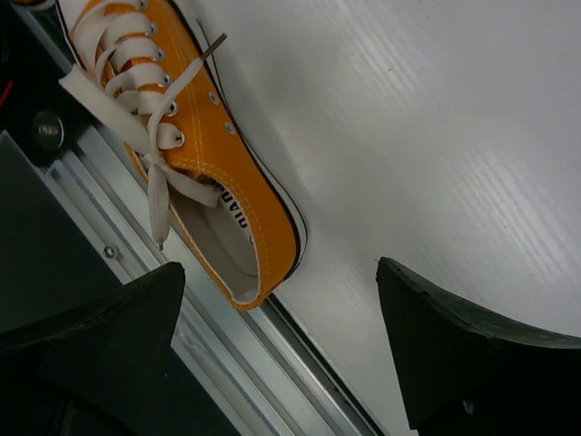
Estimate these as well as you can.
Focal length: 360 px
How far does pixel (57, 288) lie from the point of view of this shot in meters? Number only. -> 0.321
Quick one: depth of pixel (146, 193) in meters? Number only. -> 0.278
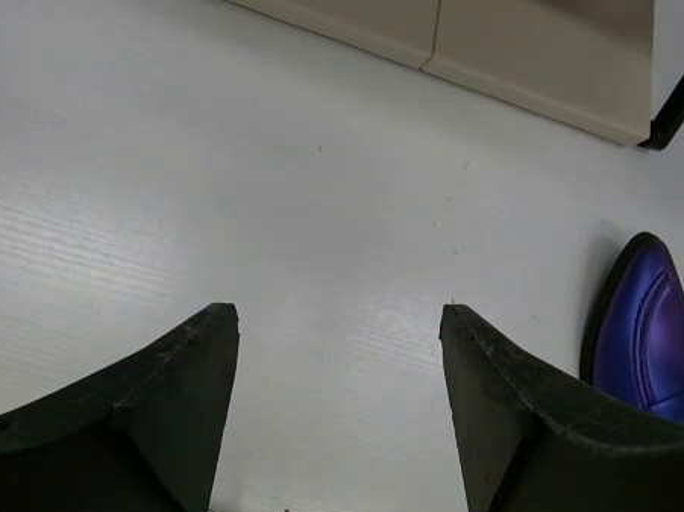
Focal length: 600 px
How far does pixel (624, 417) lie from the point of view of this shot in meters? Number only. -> 0.078
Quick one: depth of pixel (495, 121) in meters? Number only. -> 0.509
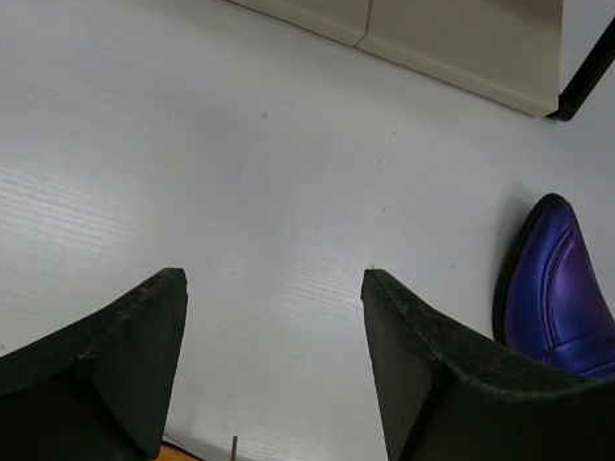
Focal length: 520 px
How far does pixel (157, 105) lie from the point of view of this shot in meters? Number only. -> 0.403
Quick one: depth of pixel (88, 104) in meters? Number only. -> 0.383
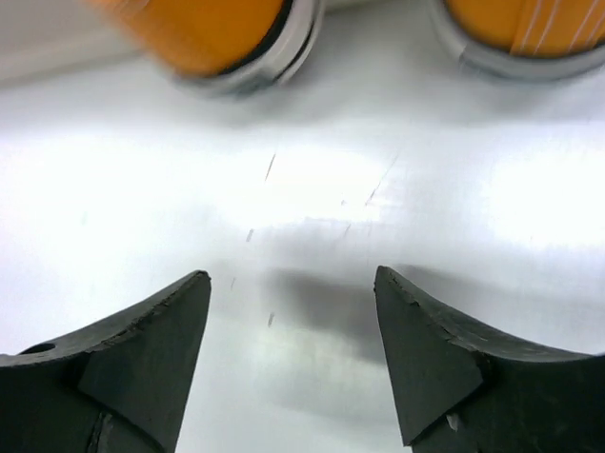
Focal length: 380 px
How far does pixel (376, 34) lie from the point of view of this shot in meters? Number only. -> 0.166
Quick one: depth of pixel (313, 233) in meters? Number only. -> 0.178
